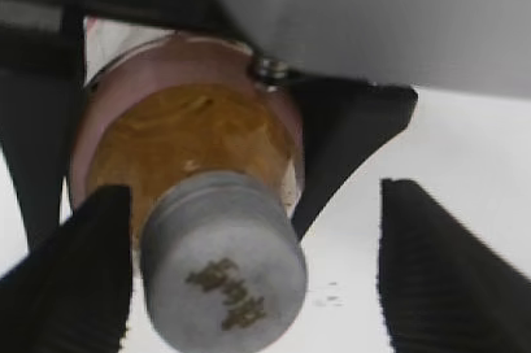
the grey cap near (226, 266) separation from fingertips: 1.6cm
